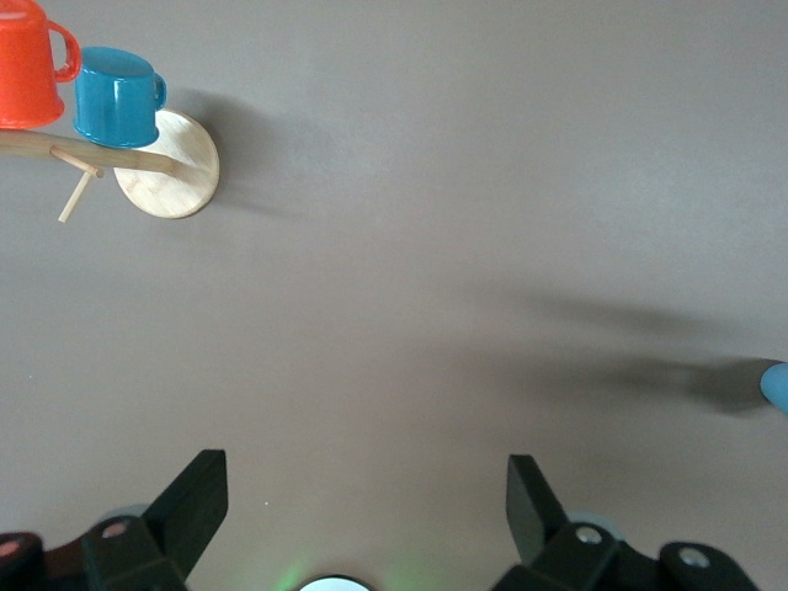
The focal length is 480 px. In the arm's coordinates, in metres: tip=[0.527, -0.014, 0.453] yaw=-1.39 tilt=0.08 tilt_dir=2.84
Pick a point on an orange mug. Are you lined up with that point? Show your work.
Orange mug: at (28, 64)
Going straight down, the gripper lands at: (403, 292)
Offset right in the image ≈ -0.242 m
Offset up in the image ≈ 0.200 m
Image right, in the arm's axes = (cos(yaw), sin(yaw)) = (cos(-1.39), sin(-1.39)) = (0.180, -0.984)
Image up, in the arm's axes = (-sin(yaw), cos(yaw)) = (0.984, 0.180)
Move = offset right × image right + offset up × image up = -0.242 × (0.180, -0.984) + 0.200 × (0.984, 0.180) = (0.153, 0.274) m
Goal = tip + move = (0.527, -0.014) + (0.153, 0.274) = (0.680, 0.260) m
Distance to move = √(0.153² + 0.274²) = 0.314 m
Lined up (within 0.02 m)? 0.314 ≥ 0.02, so no
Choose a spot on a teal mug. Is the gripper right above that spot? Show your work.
Teal mug: at (116, 95)
Going straight down, the gripper lands at: (403, 292)
Offset right in the image ≈ -0.253 m
Offset up in the image ≈ 0.210 m
Image right, in the arm's axes = (cos(yaw), sin(yaw)) = (cos(-1.39), sin(-1.39)) = (0.180, -0.984)
Image up, in the arm's axes = (-sin(yaw), cos(yaw)) = (0.984, 0.180)
Move = offset right × image right + offset up × image up = -0.253 × (0.180, -0.984) + 0.210 × (0.984, 0.180) = (0.161, 0.287) m
Goal = tip + move = (0.527, -0.014) + (0.161, 0.287) = (0.688, 0.273) m
Distance to move = √(0.161² + 0.287²) = 0.329 m
Lined up (within 0.02 m)? 0.329 ≥ 0.02, so no
